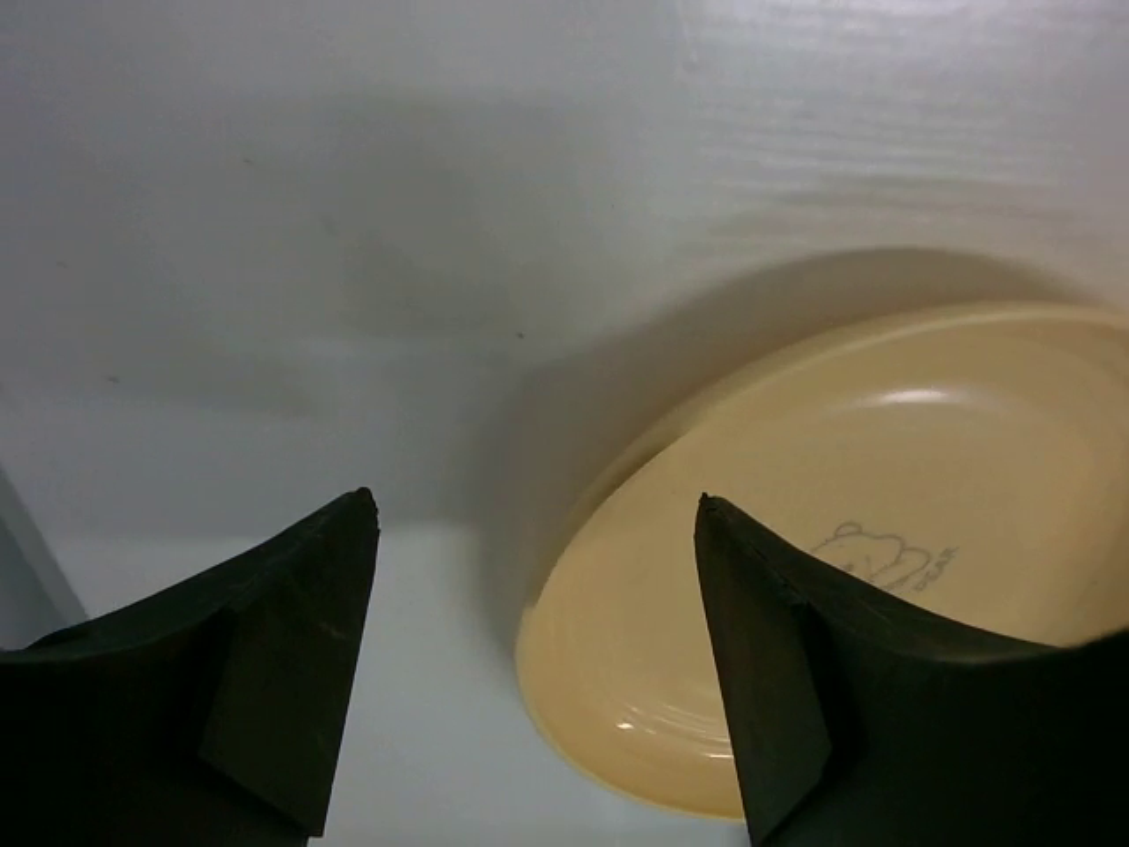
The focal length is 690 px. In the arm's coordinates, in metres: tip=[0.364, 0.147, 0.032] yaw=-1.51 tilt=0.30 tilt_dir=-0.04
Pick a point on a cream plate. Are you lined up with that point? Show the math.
Cream plate: at (939, 450)
Spot straight below the gripper: (539, 446)
Error right in the image ≈ 0.102 m
Error up in the image ≈ -0.005 m
Image right, in the arm's axes = (cos(yaw), sin(yaw)) = (cos(-1.51), sin(-1.51)) = (0.061, -0.998)
Image up, in the arm's axes = (-sin(yaw), cos(yaw)) = (0.998, 0.061)
Move = error right × image right + error up × image up = 0.102 × (0.061, -0.998) + (-0.005) × (0.998, 0.061) = (0.001, -0.102) m
Goal = tip + move = (0.364, 0.147) + (0.001, -0.102) = (0.365, 0.045) m
Distance to move = √(0.001² + (-0.102)²) = 0.102 m
Lined up (within 0.02 m)? 0.102 ≥ 0.02, so no
